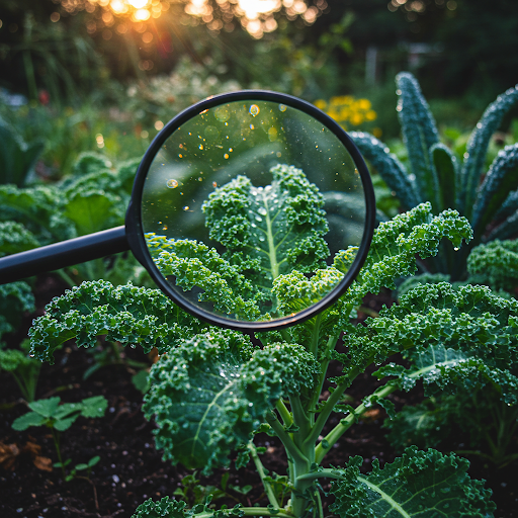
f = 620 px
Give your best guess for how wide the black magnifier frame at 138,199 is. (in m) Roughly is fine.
0.10
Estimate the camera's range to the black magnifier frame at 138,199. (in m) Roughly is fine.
0.24
